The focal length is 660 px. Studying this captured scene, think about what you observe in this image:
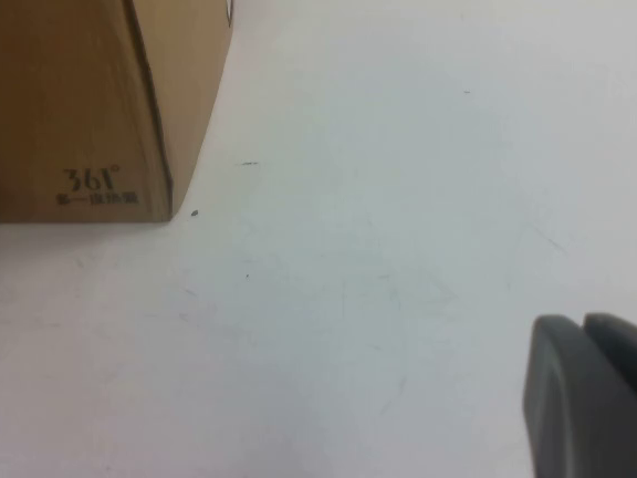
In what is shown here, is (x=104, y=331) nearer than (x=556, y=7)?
Yes

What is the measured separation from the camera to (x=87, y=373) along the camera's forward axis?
26.2 cm

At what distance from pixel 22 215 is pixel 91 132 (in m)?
0.068

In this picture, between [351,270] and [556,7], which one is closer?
[351,270]

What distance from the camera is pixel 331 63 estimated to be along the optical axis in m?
0.428

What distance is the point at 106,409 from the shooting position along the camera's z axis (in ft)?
0.819

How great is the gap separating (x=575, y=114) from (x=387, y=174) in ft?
0.390

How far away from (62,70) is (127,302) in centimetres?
9.9

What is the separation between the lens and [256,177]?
347mm

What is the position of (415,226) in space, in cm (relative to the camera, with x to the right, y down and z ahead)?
(4.6, -0.6, 31.5)

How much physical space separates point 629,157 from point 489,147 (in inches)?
2.74

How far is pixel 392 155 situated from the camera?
13.96 inches

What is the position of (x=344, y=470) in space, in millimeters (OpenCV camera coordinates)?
(9, 79, 227)

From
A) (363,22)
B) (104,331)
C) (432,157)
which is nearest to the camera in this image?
(104,331)

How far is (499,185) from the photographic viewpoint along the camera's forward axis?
33.4 centimetres

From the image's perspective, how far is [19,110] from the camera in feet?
0.908

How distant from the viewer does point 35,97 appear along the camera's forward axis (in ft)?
0.895

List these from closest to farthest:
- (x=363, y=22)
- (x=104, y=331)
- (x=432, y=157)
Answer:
(x=104, y=331)
(x=432, y=157)
(x=363, y=22)

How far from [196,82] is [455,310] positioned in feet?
0.587

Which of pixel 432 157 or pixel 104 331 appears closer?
pixel 104 331

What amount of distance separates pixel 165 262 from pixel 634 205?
22.1cm

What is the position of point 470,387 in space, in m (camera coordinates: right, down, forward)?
(0.057, 0.055, 0.248)

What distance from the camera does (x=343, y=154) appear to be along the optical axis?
0.358 metres
